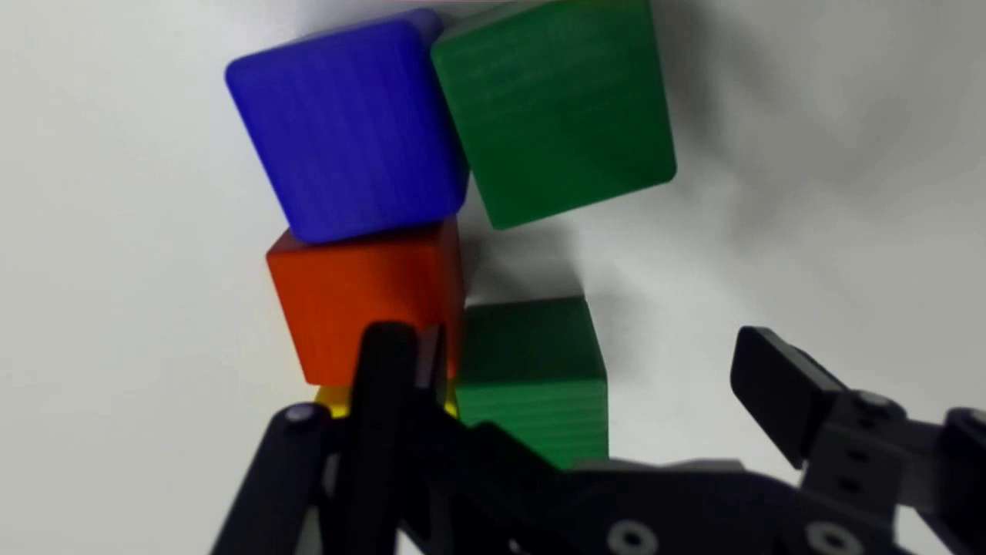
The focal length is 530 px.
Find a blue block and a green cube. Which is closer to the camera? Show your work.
Blue block: pixel (337, 93), depth ≈ 12.7 cm
Green cube: pixel (532, 371), depth ≈ 17.6 cm
Compare the depths: 12.7 < 17.6
Closer to the camera: blue block
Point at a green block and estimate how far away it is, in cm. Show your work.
Location: (549, 66)
Edges: (458, 130), (660, 71)
Size in the image = √((660 - 458)² + (130 - 71)²) = 210 px
True size ≈ 4.9 cm
Distance from the camera = focal length × true size / size in the image = 530 × 4.9 / 210 = 12.4 cm
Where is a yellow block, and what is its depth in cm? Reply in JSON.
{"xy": [337, 394], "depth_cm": 18.2}
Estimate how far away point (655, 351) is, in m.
0.23
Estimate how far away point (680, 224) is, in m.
0.20
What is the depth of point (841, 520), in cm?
7.3
